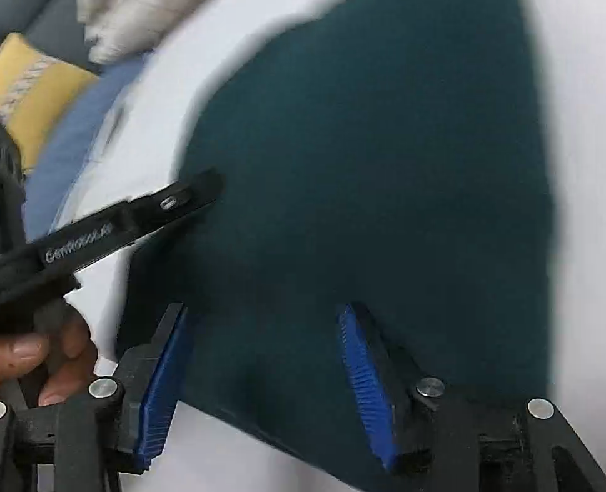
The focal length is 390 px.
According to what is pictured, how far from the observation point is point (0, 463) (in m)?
0.046

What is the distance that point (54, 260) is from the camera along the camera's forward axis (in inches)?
5.29

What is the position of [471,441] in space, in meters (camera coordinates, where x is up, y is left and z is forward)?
(-0.040, -0.034, 0.066)

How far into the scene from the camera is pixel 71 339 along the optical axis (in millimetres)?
169

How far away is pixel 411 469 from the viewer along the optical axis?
2.66 inches

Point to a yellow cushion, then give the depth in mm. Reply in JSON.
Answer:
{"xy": [19, 89], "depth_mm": 964}

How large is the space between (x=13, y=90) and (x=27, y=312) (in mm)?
1297

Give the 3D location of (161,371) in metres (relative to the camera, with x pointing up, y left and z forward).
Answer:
(-0.031, 0.034, 0.085)

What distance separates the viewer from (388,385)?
0.084 meters

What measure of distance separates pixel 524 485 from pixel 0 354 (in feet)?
0.627

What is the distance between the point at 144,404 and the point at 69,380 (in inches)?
5.21

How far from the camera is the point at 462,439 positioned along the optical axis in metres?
0.066

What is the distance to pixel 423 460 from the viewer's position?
0.068 metres

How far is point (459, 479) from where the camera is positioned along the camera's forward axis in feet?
0.184
